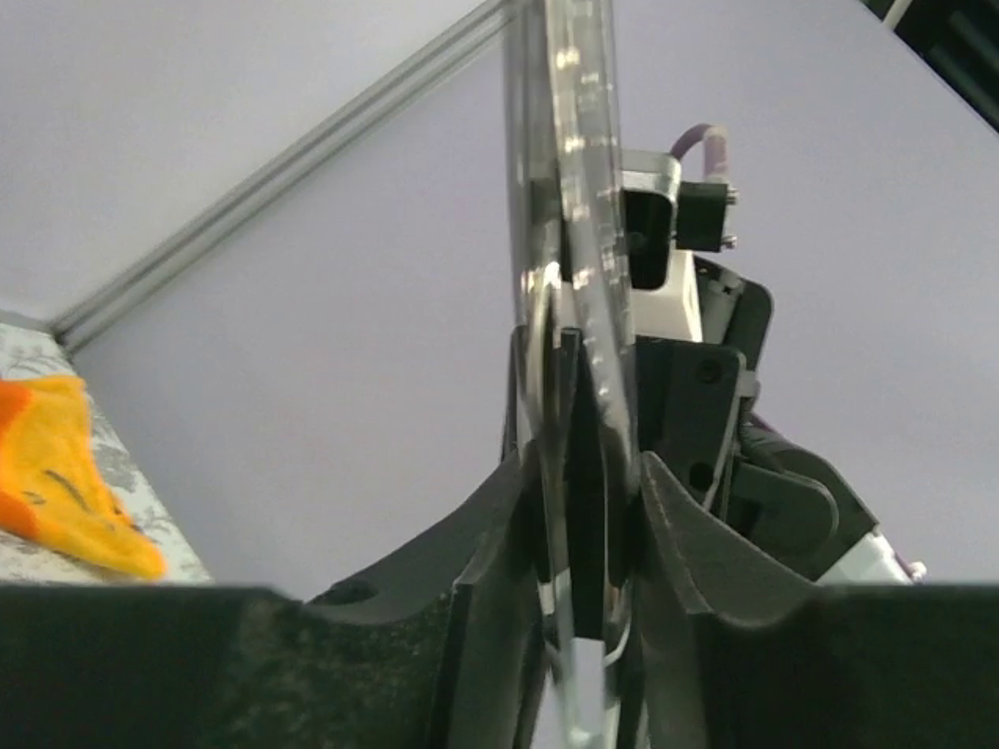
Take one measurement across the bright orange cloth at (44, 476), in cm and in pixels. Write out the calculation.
Real span ≈ 13.5 cm
Edge pixels: (38, 543), (54, 377)
Span in the image = sqrt((54 - 38)^2 + (543 - 377)^2) = 167 px
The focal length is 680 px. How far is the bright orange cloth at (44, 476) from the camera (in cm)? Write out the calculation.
Depth = focal length * real span / span in the image = 680 * 13.5 / 167 = 55.0 cm
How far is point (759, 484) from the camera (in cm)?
29.3
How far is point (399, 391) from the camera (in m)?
0.76
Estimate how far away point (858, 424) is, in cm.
72.1
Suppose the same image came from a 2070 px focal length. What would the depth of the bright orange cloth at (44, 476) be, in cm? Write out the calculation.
Depth = focal length * real span / span in the image = 2070 * 13.5 / 167 = 167.3 cm
